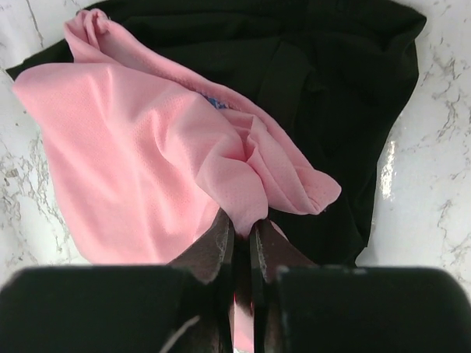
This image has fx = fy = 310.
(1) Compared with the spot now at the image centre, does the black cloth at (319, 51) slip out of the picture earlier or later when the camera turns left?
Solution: earlier
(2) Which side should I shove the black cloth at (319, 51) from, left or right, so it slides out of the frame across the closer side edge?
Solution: left
